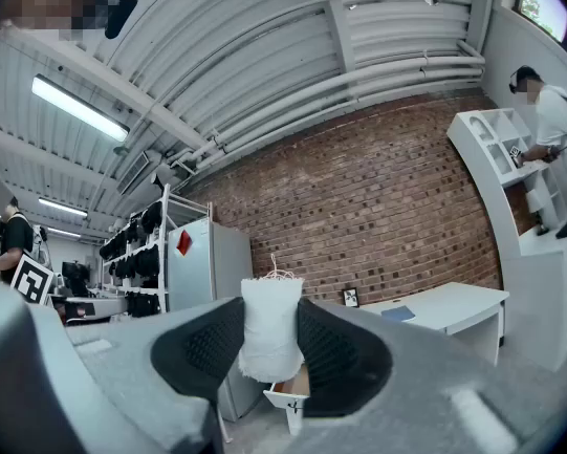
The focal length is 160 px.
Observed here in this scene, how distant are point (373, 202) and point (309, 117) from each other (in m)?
1.032

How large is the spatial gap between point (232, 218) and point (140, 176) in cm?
173.6

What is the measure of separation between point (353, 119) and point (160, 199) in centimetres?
211.3

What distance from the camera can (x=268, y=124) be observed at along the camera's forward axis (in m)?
1.447

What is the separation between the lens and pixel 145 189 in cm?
214.4

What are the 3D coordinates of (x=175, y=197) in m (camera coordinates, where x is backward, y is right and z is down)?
(-1.374, -1.082, -0.294)

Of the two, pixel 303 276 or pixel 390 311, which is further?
pixel 303 276

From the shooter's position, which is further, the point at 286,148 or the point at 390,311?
the point at 286,148

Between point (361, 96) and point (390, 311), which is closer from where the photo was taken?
point (390, 311)

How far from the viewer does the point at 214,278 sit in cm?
95.2

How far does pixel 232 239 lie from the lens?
1242 millimetres

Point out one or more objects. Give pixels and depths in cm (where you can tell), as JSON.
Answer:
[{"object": "person", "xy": [560, 144]}, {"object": "small white cloth pouch", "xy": [271, 328], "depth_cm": 9.5}, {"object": "open drawer", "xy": [291, 388]}]

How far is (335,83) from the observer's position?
42.37 inches

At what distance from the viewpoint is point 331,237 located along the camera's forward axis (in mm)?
1282

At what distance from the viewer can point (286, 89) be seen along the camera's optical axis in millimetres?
1431

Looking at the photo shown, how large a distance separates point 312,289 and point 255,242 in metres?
0.700

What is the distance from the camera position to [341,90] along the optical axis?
3.980 ft

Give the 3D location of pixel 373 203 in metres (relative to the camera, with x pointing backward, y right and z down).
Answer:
(-1.198, 0.733, -0.183)
